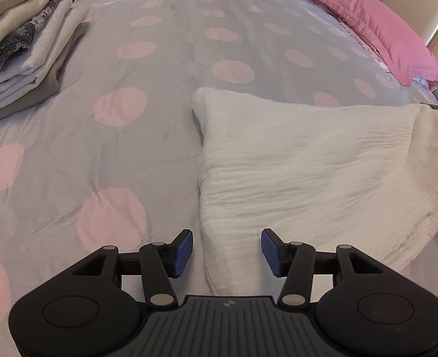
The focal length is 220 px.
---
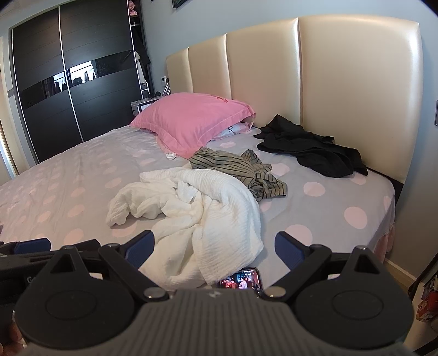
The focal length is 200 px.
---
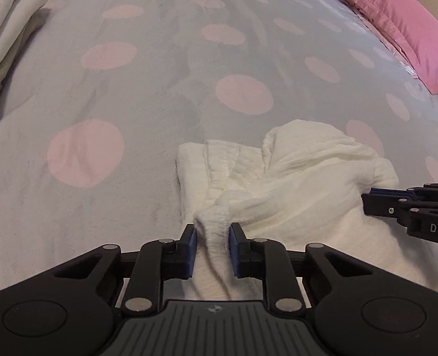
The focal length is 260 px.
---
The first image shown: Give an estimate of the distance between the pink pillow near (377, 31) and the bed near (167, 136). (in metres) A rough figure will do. Measured in 3D, the distance from the pink pillow near (377, 31) to the bed near (167, 136) is 0.90 m.
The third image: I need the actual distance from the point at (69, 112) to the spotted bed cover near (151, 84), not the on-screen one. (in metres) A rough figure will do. The point at (69, 112) and the spotted bed cover near (151, 84) sit about 0.09 m from each other.
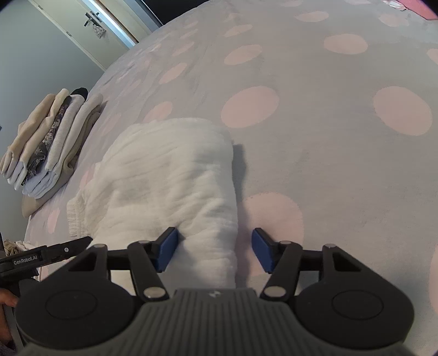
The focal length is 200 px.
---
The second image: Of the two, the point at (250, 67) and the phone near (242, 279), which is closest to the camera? Out of the point at (250, 67) and the phone near (242, 279), closest to the camera is the phone near (242, 279).
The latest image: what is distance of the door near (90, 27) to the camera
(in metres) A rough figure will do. The camera sees the door near (90, 27) at a depth of 1.30 m.
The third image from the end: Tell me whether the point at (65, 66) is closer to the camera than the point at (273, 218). nope
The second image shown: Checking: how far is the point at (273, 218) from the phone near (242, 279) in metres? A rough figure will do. As the crow flies, the point at (273, 218) to the phone near (242, 279) is 0.18 m.
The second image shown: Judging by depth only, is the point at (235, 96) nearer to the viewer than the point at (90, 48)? yep
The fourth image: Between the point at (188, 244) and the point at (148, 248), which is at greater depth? Comparing the point at (188, 244) with the point at (148, 248), the object at greater depth is the point at (188, 244).
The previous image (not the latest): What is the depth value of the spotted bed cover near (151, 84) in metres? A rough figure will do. The distance between the camera and the spotted bed cover near (151, 84) comes out to 0.25 m.
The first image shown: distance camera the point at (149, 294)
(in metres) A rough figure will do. The point at (149, 294) lies at roughly 0.06 m from the camera.
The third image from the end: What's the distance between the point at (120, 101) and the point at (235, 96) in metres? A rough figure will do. Measured in 3D, the distance from the point at (120, 101) to the point at (235, 96) is 1.81 m.
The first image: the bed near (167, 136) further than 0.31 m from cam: nope
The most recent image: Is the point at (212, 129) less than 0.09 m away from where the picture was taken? nope
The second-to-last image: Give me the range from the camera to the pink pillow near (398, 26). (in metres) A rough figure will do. The distance between the lens and the pink pillow near (398, 26) is 0.57 m.
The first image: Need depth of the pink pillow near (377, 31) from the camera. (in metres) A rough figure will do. Looking through the camera, the pink pillow near (377, 31) is about 0.56 m away.
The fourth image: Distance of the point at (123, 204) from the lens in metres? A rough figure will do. Seen from the camera, the point at (123, 204) lies at a depth of 0.16 m.
